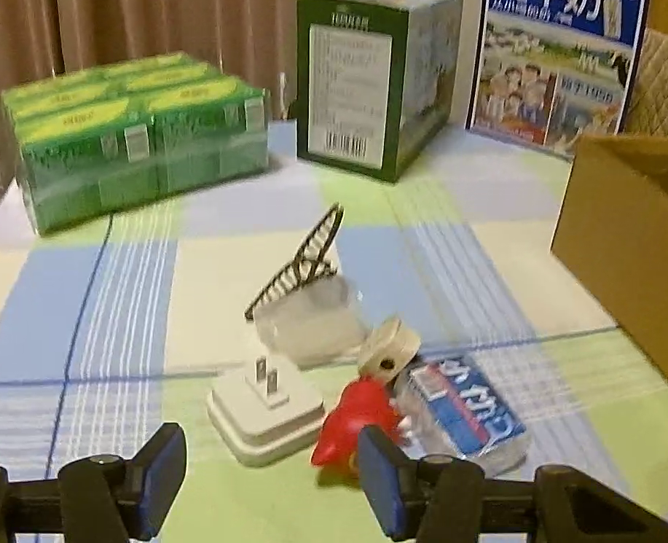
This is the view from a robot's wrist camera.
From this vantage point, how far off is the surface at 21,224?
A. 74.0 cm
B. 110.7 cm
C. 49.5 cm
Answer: C.
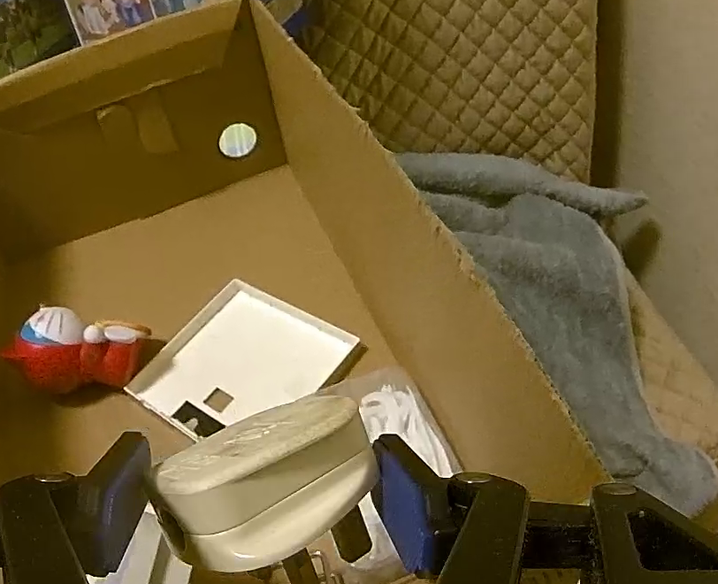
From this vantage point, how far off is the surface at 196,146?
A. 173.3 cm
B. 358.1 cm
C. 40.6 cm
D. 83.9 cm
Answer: C.
